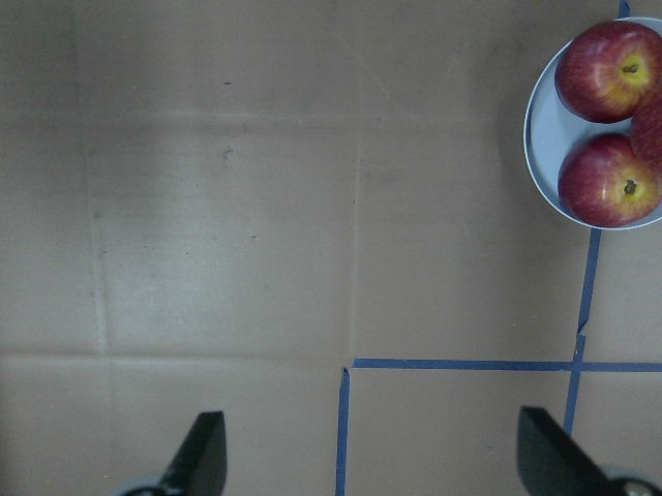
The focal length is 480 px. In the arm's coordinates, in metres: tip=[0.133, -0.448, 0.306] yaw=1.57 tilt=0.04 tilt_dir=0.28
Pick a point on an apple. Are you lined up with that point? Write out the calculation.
Apple: pixel (610, 66)
Spot straight below the gripper: (344, 262)
Gap right in the picture ≈ 0.203 m
Gap up in the picture ≈ 0.161 m
Picture right, in the arm's axes = (cos(yaw), sin(yaw)) = (cos(1.57), sin(1.57)) = (0.001, 1.000)
Picture up, in the arm's axes = (-sin(yaw), cos(yaw)) = (-1.000, 0.001)
Move = gap right × picture right + gap up × picture up = 0.203 × (0.001, 1.000) + 0.161 × (-1.000, 0.001) = (-0.161, 0.203) m
Goal = tip + move = (0.133, -0.448) + (-0.161, 0.203) = (-0.028, -0.245) m
Distance to move = √((-0.161)² + 0.203²) = 0.259 m
Lined up (within 0.02 m)? 0.259 ≥ 0.02, so no
